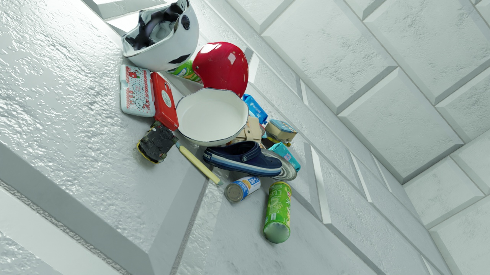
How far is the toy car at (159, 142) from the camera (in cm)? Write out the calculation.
Opposite edges: (168, 128), (145, 158)
True size ≈ 8.5 cm
Apparent size = √((168 - 145)² + (158 - 128)²) = 38 px
Focal length ≈ 350 px
Depth = focal length · true size / apparent size = 350 · 8.5 / 38 = 78.3 cm
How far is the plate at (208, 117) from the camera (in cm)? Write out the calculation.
Opposite edges: (177, 116), (248, 116)
True size ≈ 19.7 cm
Apparent size = 248 - 177 = 71 px
Depth = focal length · true size / apparent size = 350 · 19.7 / 71 = 97.1 cm
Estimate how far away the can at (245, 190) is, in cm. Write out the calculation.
Opposite edges: (226, 198), (257, 177)
True size ≈ 10.4 cm
Apparent size = √((257 - 226)² + (198 - 177)²) = 37 px
Depth = focal length · true size / apparent size = 350 · 10.4 / 37 = 98.4 cm
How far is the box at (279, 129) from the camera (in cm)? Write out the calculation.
Opposite edges: (267, 122), (293, 137)
True size ≈ 12.9 cm
Apparent size = √((293 - 267)² + (137 - 122)²) = 30 px
Depth = focal length · true size / apparent size = 350 · 12.9 / 30 = 150.5 cm
